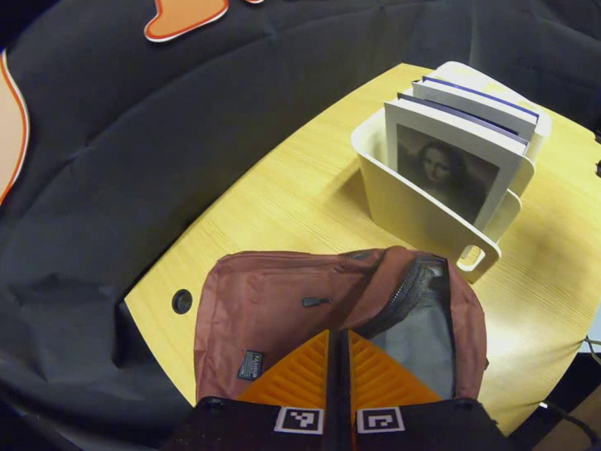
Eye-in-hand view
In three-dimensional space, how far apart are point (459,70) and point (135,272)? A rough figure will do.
Best guess: 33 inches.
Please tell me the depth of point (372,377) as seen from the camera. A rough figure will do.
About 4 inches from the camera.
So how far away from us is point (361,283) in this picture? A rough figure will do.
About 13 inches.
